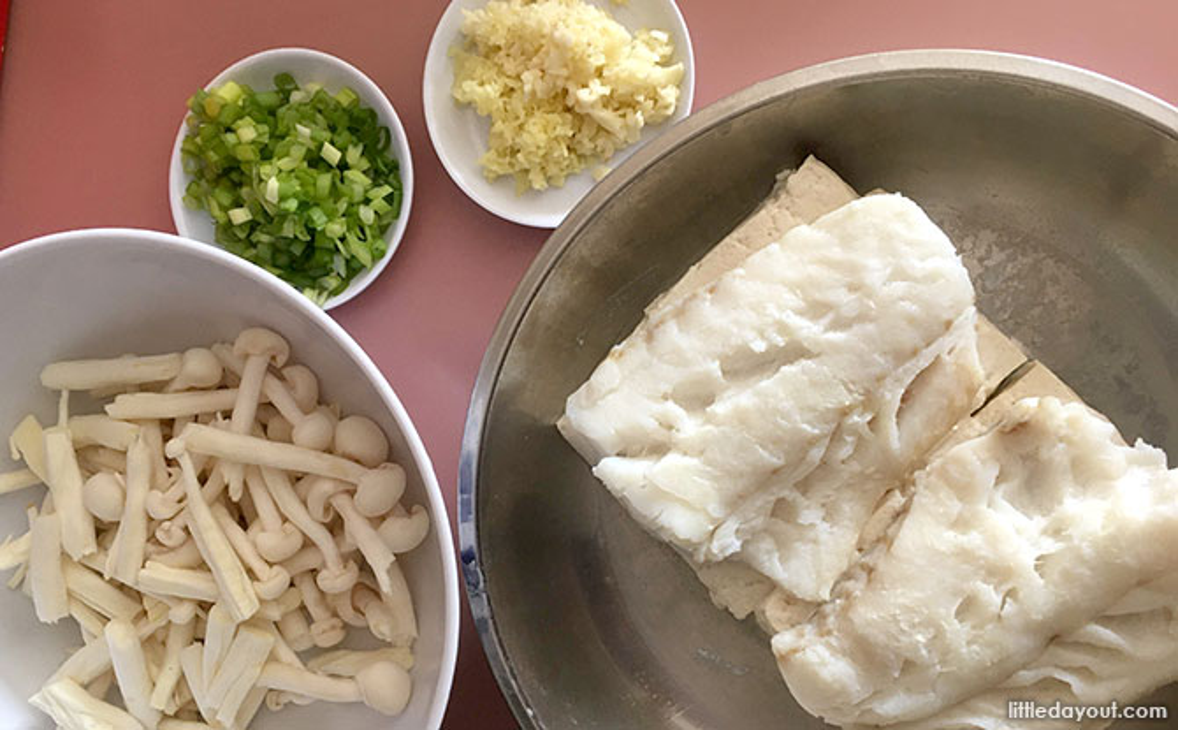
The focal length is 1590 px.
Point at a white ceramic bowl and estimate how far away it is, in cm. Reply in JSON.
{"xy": [333, 83], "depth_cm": 54.6}
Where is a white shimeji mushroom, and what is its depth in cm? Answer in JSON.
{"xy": [299, 461], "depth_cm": 47.9}
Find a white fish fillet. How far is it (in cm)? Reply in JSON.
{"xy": [778, 389], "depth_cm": 45.7}
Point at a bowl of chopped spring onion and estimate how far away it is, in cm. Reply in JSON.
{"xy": [296, 171], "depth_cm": 52.8}
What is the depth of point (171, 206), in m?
0.554
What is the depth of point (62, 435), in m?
0.488
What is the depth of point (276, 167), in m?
0.526
